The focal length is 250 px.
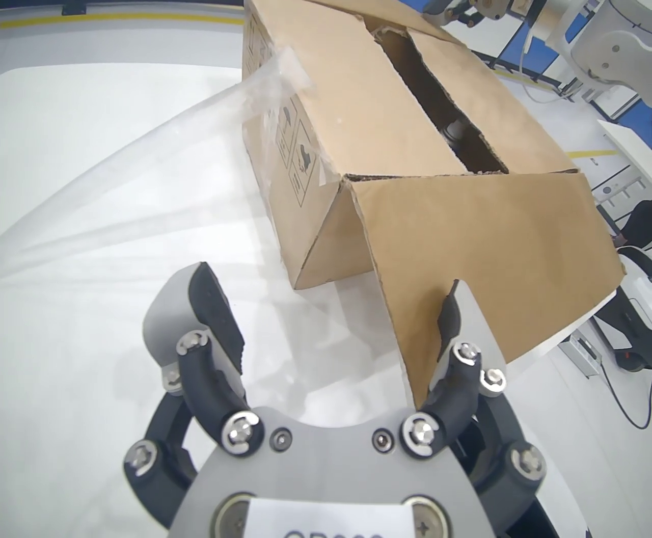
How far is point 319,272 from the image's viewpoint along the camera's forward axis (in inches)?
9.34

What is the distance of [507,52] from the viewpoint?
9.216 ft

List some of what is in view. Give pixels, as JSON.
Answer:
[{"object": "clear plastic film", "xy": [153, 177]}]

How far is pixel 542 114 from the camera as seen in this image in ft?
9.336

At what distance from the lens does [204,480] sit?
0.051 meters

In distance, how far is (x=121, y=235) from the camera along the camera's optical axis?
0.766 feet

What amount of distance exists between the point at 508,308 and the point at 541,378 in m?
1.273

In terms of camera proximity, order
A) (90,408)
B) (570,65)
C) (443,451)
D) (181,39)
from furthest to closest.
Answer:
(181,39) → (570,65) → (90,408) → (443,451)

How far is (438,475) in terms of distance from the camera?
0.051 meters

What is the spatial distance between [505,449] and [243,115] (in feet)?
0.698

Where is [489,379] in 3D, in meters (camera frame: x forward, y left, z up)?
(0.077, -0.051, -0.036)

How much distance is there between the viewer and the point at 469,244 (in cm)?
14.4

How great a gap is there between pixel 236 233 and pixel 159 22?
213.2 cm

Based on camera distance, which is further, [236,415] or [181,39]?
[181,39]

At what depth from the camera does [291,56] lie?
0.155 metres

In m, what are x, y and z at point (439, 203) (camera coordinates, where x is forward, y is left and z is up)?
(0.143, -0.063, 0.039)

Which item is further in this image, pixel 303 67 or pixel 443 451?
pixel 303 67

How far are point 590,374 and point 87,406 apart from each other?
1.770 m
